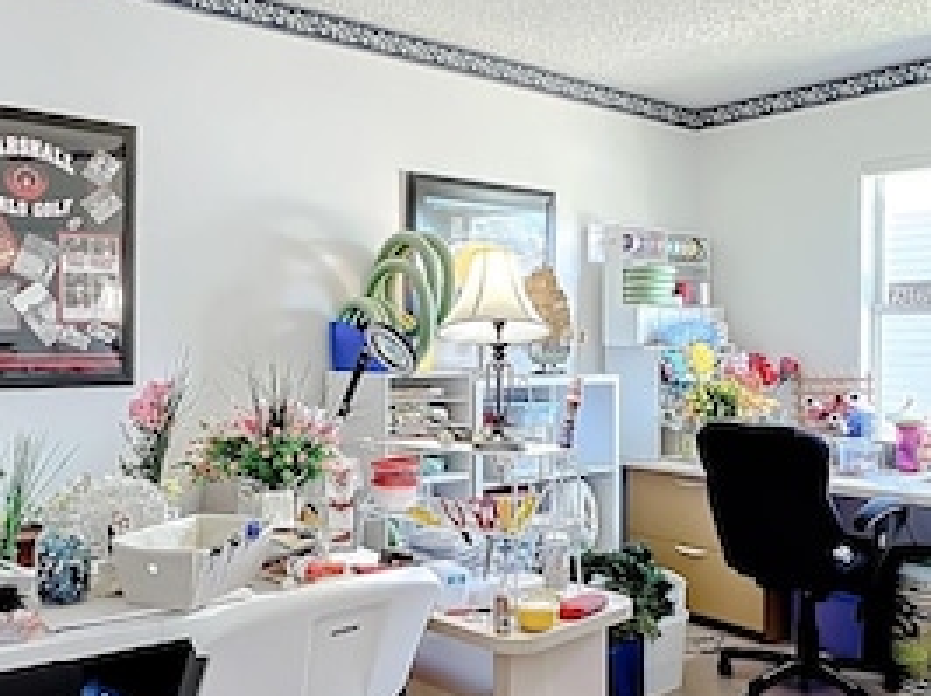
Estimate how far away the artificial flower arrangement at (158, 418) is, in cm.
273.7
